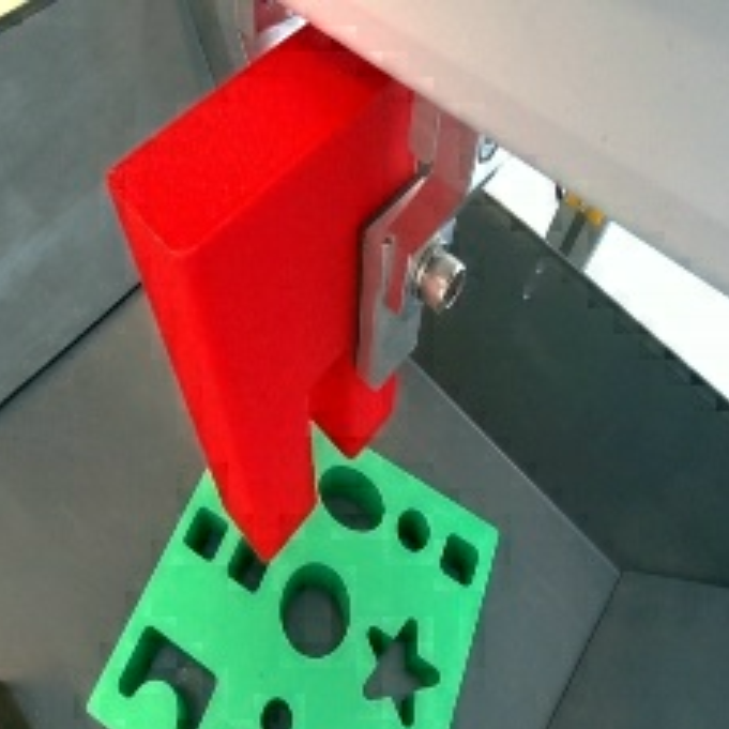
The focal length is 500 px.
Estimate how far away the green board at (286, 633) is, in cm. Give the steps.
Physical size ≈ 24.0 cm
Edge pixels: (141, 595), (461, 680)
Size in the image = √((461 - 141)² + (680 - 595)²) = 331 px
Depth = focal length · physical size / size in the image = 500 · 24.0 / 331 = 36.3 cm
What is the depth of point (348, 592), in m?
0.38
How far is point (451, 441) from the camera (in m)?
0.49
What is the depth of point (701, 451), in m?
0.36
